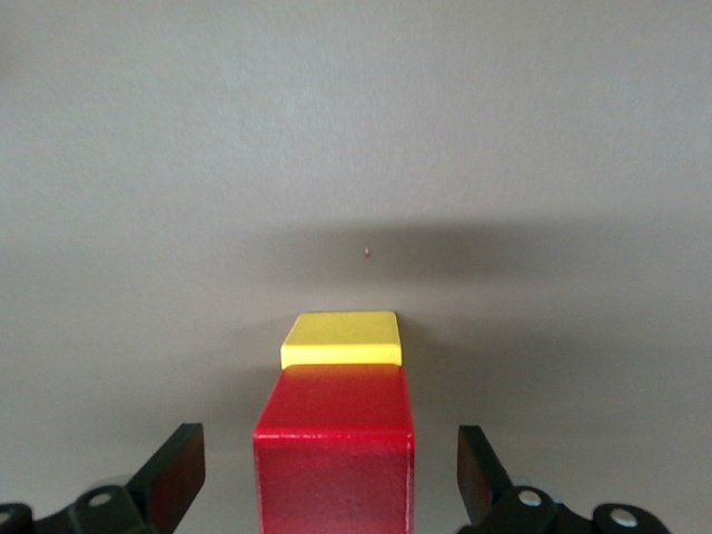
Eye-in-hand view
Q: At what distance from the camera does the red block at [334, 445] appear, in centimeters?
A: roughly 13.4 cm
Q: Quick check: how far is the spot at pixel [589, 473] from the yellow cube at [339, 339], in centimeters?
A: roughly 16.5 cm
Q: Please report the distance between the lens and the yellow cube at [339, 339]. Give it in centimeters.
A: roughly 18.6 cm
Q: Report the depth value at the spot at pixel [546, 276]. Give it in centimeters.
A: roughly 21.1 cm
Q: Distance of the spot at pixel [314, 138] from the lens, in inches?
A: roughly 7.9 in
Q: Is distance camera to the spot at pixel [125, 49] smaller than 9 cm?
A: no
